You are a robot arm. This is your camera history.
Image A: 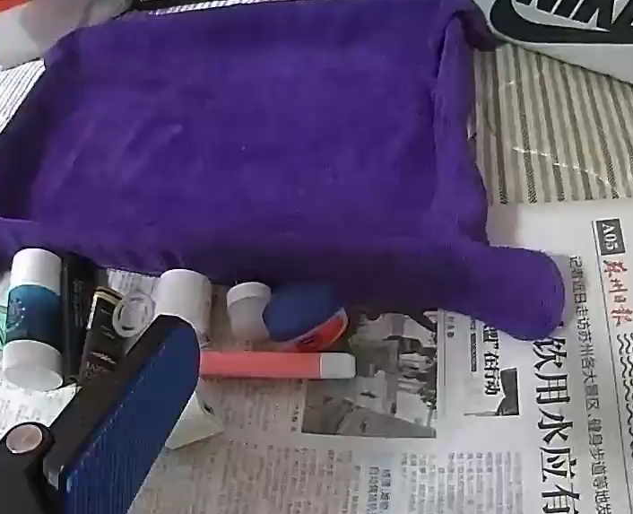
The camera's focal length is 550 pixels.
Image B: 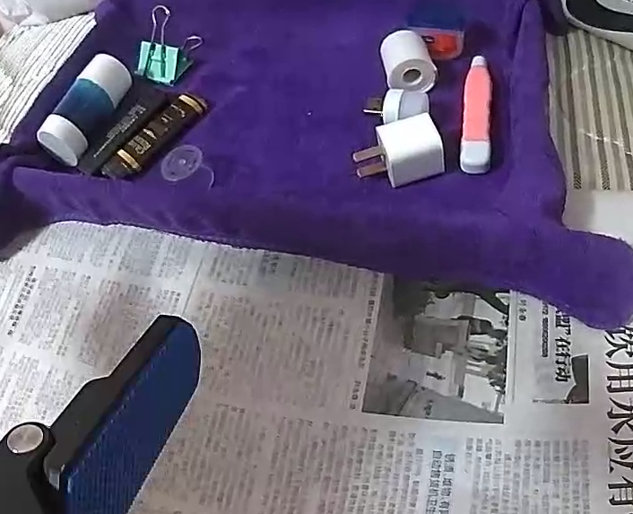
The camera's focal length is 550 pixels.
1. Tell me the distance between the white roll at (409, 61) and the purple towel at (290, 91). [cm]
That's roughly 8.3 cm.
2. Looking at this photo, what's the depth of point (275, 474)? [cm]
That's 22.6 cm.
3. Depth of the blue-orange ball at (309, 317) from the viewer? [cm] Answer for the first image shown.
Close to 24.1 cm.
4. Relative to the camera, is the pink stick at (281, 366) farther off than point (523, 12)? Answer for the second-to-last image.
no
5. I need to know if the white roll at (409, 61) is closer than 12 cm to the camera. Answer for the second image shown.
no
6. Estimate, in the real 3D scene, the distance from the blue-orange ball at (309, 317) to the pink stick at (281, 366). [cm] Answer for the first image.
That's roughly 2.9 cm.
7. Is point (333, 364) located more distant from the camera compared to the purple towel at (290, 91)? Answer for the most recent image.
no
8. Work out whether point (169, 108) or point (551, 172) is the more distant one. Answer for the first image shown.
Probably point (169, 108).
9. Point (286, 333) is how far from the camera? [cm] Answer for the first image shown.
Its depth is about 24.3 cm.
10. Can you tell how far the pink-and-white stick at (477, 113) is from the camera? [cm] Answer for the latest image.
Looks like 28.4 cm.
